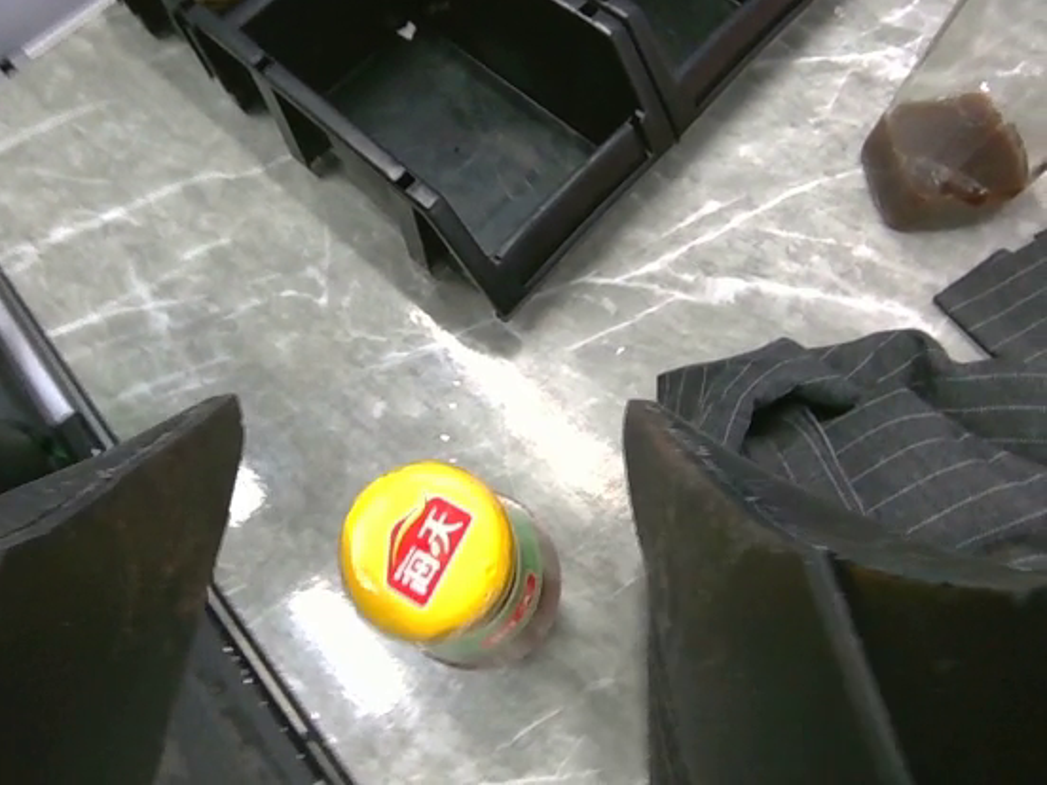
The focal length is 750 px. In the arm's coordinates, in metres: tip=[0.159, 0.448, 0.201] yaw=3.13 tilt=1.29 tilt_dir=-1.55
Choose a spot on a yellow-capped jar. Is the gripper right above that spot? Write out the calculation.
Yellow-capped jar: pixel (437, 562)
Going straight down, the gripper lands at: (507, 543)
Offset right in the picture: about 0.002 m
Offset up in the picture: about -0.028 m
Picture right, in the arm's axes = (cos(yaw), sin(yaw)) = (cos(3.13), sin(3.13)) = (-1.000, 0.012)
Picture up, in the arm's axes = (-sin(yaw), cos(yaw)) = (-0.012, -1.000)
Move = offset right * picture right + offset up * picture up = 0.002 * (-1.000, 0.012) + (-0.028) * (-0.012, -1.000) = (-0.002, 0.028) m
New position = tip + move = (0.159, 0.448) + (-0.002, 0.028) = (0.157, 0.476) m
Distance to move = sqrt((-0.002)^2 + 0.028^2) = 0.028 m
Lined up (within 0.02 m)? 0.028 >= 0.02, so no
